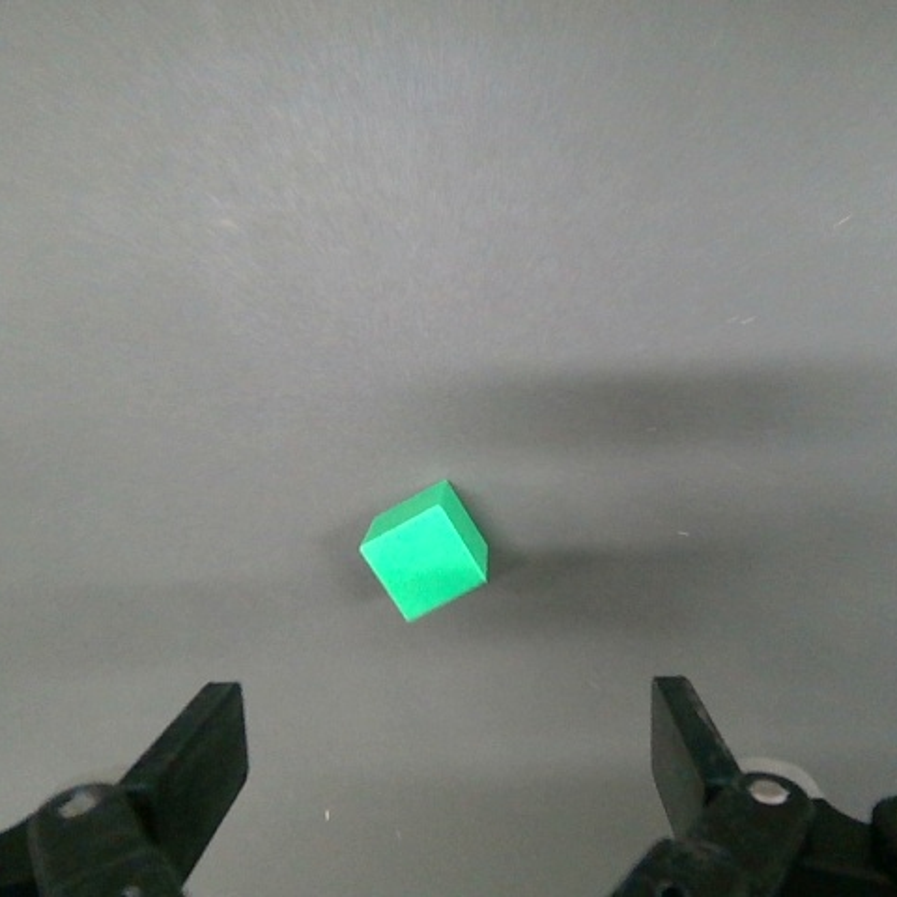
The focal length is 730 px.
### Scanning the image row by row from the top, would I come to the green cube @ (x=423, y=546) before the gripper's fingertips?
yes

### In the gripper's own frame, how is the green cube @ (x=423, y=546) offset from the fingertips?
left: 17 millimeters, up: 20 millimeters, forward: 103 millimeters

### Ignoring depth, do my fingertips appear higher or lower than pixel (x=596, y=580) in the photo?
lower

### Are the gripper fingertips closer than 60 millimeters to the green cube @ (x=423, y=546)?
no

